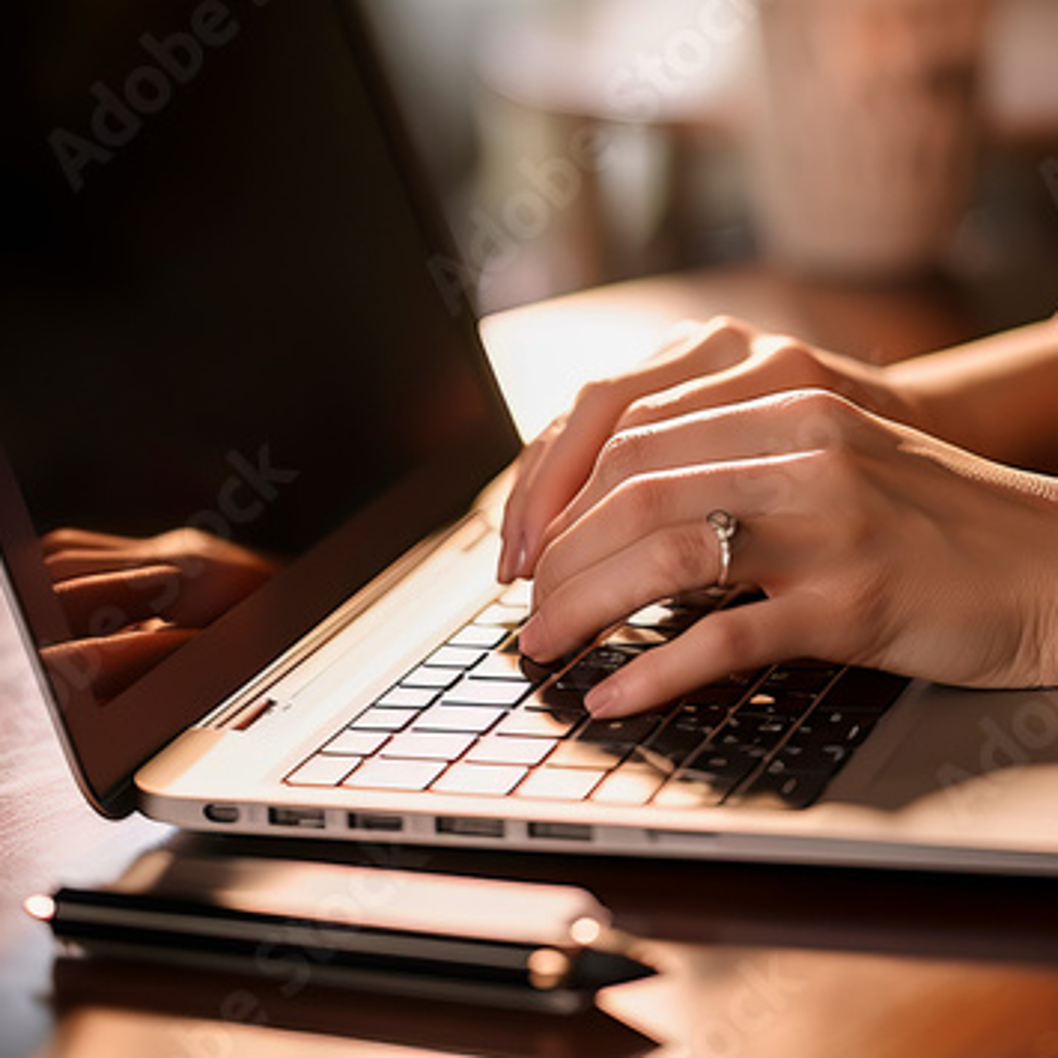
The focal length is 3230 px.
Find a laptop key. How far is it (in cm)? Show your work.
Pixel: (481, 779)
Edge pixels: (433, 785), (526, 773)
Span in the image = sqrt((526 - 433)^2 + (785 - 773)^2) = 94 px
Actual span: about 2.0 cm
Distance from the camera = focal length * actual span / span in the image = 3230 * 2.0 / 94 = 68.7 cm
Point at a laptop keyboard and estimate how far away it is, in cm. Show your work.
Pixel: (597, 755)
Edge pixels: (287, 779), (877, 719)
Span in the image = sqrt((877 - 287)^2 + (779 - 719)^2) = 593 px
Actual span: about 13.3 cm
Distance from the camera = focal length * actual span / span in the image = 3230 * 13.3 / 593 = 72.4 cm
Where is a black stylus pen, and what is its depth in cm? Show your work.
Pixel: (350, 931)
Edge pixels: (28, 901), (648, 967)
Span in the image = sqrt((648 - 28)^2 + (967 - 901)^2) = 624 px
Actual span: about 12.7 cm
Distance from the camera = focal length * actual span / span in the image = 3230 * 12.7 / 624 = 65.7 cm
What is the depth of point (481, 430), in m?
0.929
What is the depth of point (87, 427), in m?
0.740
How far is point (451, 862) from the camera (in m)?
0.694
